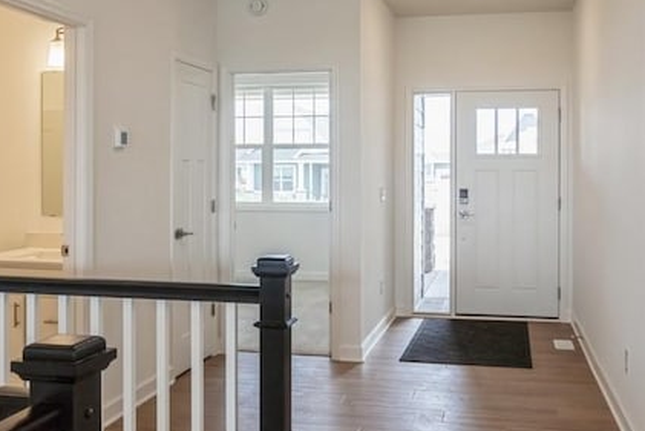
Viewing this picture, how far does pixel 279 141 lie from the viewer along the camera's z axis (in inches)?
325

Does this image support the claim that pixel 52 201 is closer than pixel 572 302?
Yes

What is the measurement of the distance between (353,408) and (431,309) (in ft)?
9.54

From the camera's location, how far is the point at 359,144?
197 inches

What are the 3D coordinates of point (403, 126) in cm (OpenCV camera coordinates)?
(74, -81, 651)

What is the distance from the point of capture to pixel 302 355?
5296 mm

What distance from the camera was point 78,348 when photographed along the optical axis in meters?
0.99

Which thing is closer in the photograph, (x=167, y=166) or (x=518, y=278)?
(x=167, y=166)

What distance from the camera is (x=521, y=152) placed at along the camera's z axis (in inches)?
253

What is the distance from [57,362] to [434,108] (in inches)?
256

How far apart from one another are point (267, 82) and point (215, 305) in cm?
350

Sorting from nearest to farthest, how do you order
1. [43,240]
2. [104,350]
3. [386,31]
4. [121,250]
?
[104,350]
[121,250]
[43,240]
[386,31]

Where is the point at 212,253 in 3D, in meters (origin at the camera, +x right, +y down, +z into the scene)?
(-0.78, 0.27, 5.17)

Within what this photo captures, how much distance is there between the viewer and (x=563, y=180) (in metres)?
6.32

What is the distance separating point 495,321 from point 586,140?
1.90 meters

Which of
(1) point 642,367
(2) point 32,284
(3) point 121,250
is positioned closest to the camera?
(2) point 32,284

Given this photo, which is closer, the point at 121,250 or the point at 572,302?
the point at 121,250

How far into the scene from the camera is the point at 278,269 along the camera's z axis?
7.67 feet

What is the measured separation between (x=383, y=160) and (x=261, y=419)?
151 inches

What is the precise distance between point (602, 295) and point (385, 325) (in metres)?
2.08

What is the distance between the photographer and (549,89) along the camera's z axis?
6263mm

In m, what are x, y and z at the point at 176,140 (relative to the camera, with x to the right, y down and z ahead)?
(-0.91, -0.47, 4.58)

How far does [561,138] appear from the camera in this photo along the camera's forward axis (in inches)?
247
